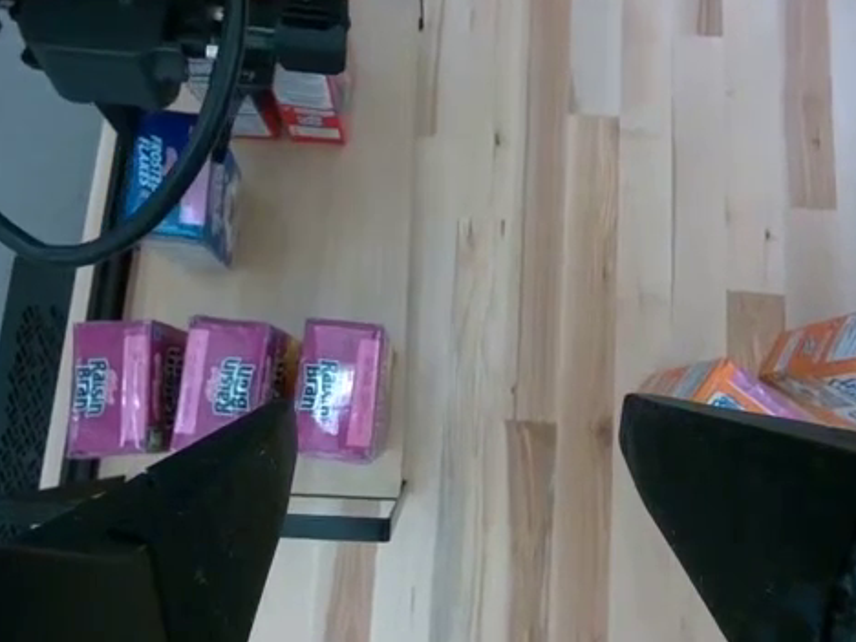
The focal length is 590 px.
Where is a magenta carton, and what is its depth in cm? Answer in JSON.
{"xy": [127, 352], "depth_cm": 32.0}
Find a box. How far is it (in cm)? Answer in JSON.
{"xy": [240, 352], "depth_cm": 31.8}
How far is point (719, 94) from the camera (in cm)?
50.7
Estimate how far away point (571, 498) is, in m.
0.453
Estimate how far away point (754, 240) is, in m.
0.483
